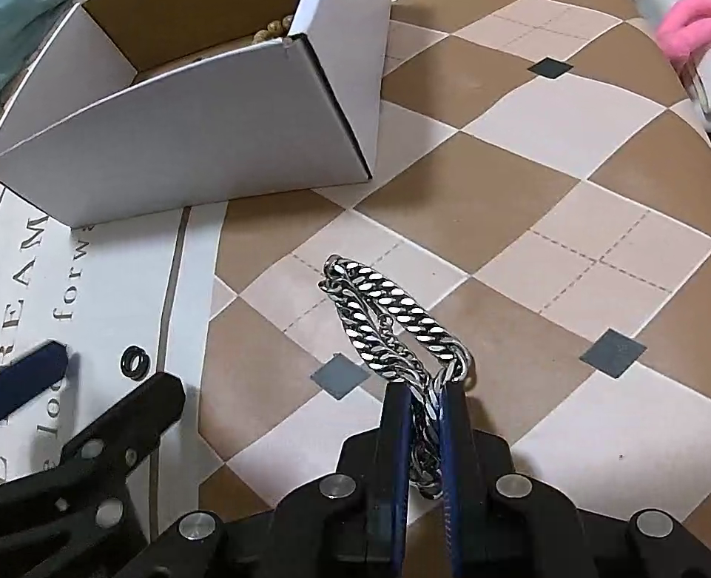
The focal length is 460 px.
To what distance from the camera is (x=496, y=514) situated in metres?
0.07

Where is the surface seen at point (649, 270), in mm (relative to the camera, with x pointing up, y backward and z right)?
(5, -118, 89)

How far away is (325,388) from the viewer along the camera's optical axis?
0.14m

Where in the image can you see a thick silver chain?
[385,320]

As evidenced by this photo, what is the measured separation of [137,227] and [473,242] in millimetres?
156

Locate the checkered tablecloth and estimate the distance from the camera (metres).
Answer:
(575, 220), 0.134 metres

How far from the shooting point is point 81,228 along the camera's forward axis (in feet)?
0.72

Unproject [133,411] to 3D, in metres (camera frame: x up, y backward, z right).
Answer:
(-0.038, -0.129, -0.071)

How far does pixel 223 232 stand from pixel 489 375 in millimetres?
117

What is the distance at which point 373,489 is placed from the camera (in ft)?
0.25

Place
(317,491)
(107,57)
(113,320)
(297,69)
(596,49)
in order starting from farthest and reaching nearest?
1. (107,57)
2. (113,320)
3. (596,49)
4. (297,69)
5. (317,491)

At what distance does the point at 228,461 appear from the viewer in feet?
0.48

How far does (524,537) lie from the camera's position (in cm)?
6.3

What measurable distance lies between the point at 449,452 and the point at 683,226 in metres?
0.11

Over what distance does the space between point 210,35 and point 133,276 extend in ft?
0.48

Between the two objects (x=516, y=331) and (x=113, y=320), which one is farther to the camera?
(x=113, y=320)

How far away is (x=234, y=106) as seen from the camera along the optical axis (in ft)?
0.43

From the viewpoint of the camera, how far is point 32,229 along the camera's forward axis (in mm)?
241

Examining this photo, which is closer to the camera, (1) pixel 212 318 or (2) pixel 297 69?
(2) pixel 297 69
